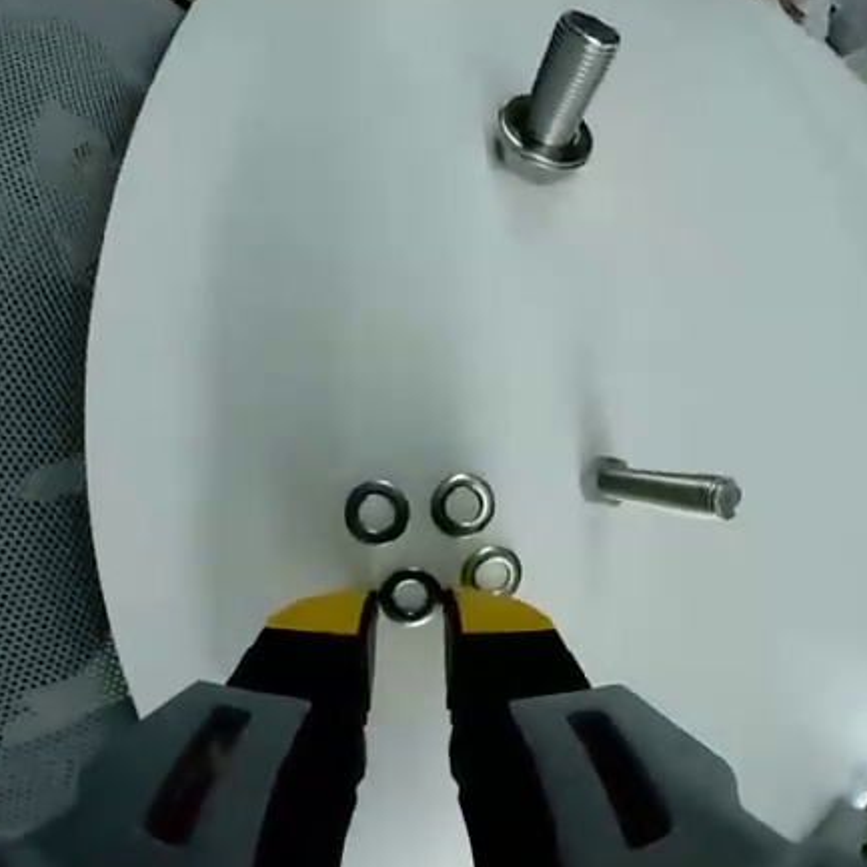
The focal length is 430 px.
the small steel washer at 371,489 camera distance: 12.6cm
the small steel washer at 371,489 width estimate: 1.9cm
